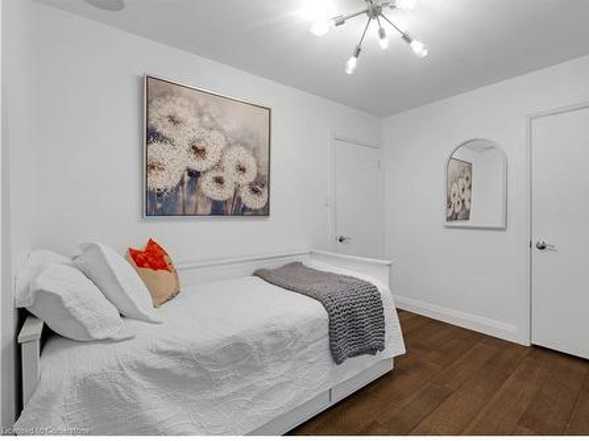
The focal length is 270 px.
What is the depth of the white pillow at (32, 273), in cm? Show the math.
Edge pixels: (66, 256), (16, 307)
Real size ≈ 28.2 cm
Size in the image = √((66 - 16)² + (307 - 256)²) = 71 px
Depth = focal length · real size / size in the image = 270 · 28.2 / 71 = 107.2 cm
